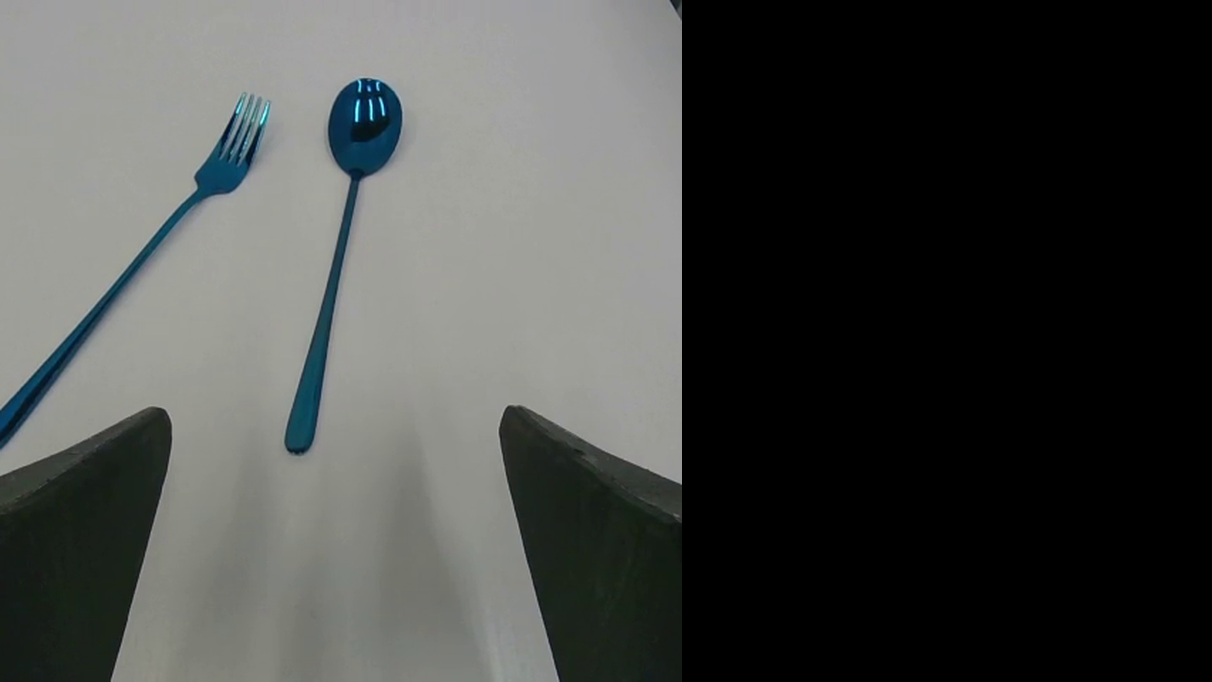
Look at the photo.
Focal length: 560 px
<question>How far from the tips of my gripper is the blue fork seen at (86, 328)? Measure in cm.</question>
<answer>14.6 centimetres.</answer>
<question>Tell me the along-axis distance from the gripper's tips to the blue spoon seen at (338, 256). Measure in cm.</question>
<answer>12.4 centimetres.</answer>
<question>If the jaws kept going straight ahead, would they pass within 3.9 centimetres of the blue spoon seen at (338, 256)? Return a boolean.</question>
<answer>False</answer>
